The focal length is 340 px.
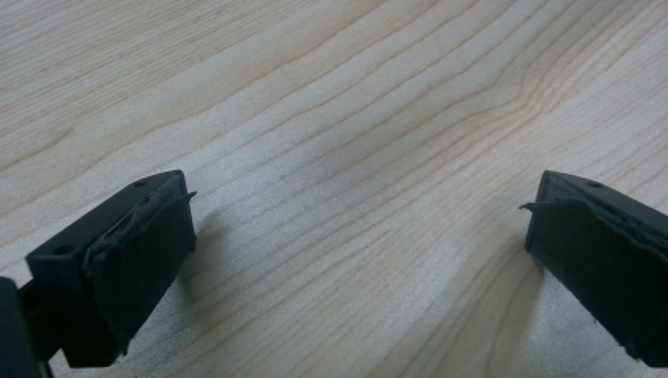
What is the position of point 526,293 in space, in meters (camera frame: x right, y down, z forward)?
(0.053, 0.029, 0.093)

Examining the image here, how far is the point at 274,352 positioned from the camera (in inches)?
3.42

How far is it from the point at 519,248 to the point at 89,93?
0.144 meters

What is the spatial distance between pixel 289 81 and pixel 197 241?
0.197 ft

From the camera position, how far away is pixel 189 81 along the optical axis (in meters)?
0.115

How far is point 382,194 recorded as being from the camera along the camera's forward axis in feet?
0.336

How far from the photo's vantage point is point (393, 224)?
0.099m

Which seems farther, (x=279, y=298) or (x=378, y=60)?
(x=378, y=60)

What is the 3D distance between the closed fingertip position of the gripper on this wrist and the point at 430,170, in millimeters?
22

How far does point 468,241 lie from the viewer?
98 millimetres

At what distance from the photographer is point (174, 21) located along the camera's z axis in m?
0.125

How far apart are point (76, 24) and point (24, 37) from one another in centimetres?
1.7

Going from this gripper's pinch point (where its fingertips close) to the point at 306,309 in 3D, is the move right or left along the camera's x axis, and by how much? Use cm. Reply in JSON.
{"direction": "left", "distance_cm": 1.7}

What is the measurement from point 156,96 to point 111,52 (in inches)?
1.06

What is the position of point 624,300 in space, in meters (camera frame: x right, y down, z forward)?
(0.053, 0.020, 0.062)

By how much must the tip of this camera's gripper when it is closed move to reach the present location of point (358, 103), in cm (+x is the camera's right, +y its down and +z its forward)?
(-0.2, -3.0, 0.2)

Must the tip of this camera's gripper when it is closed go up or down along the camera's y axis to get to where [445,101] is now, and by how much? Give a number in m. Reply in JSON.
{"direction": "up", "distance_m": 0.031}

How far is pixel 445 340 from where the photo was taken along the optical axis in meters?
0.088

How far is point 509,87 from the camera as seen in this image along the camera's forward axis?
4.60 inches

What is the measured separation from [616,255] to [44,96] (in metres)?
0.162

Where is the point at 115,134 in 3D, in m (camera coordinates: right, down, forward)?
(-0.069, -0.017, 0.108)

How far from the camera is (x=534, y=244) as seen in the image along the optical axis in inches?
3.37

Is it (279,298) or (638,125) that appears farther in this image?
(638,125)

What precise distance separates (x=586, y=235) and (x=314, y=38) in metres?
0.102

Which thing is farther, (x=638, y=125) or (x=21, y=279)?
(x=638, y=125)
